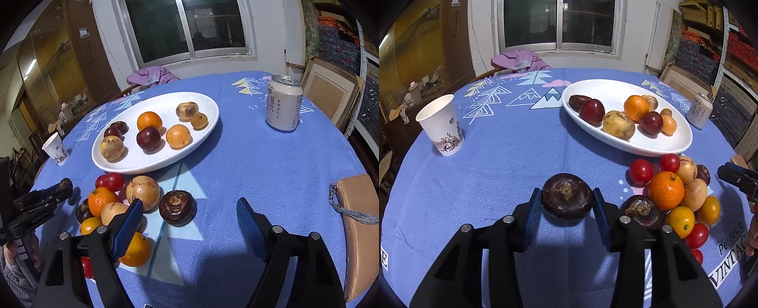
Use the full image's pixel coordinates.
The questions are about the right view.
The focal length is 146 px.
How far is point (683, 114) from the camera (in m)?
0.314
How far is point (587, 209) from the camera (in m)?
0.103
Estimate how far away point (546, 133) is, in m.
0.221
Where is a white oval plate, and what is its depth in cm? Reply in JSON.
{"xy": [670, 144], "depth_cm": 20.2}
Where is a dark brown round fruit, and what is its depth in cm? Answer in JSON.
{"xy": [566, 206], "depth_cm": 10.3}
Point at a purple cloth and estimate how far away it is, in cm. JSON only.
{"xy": [521, 60], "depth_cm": 81.0}
